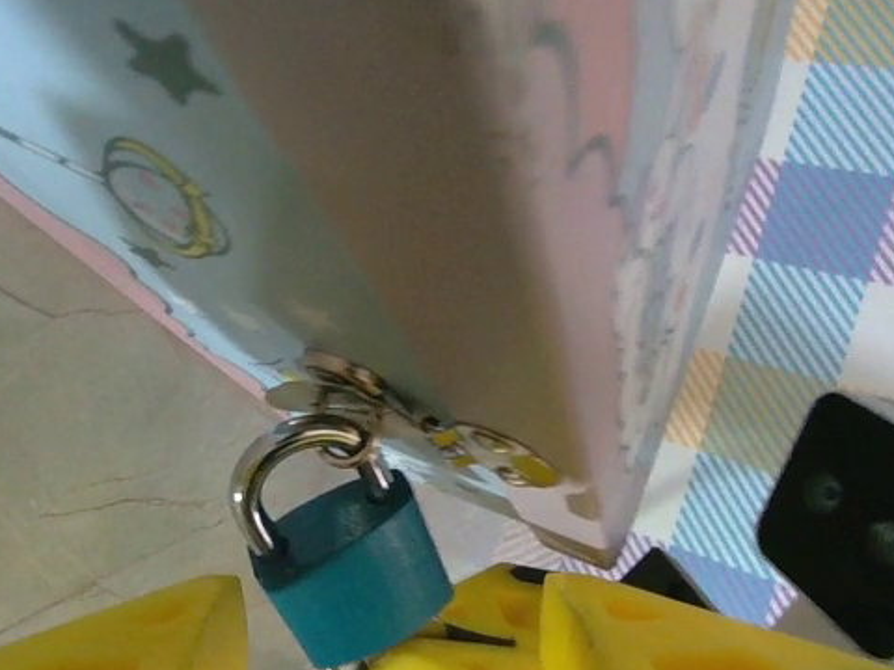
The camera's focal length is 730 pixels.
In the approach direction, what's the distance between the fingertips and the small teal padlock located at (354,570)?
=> That'd be 0.3 in.
